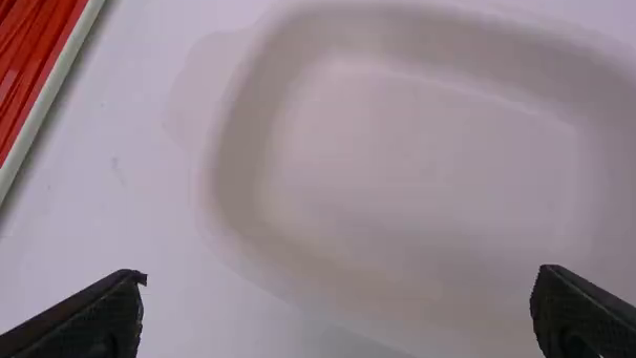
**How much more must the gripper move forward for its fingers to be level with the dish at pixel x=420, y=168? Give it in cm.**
10.6cm

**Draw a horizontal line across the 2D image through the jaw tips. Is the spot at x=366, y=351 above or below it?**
below

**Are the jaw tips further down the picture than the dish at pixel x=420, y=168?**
yes

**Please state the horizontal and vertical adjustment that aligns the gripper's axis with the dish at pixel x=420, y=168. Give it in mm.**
right: 40mm / down: 28mm

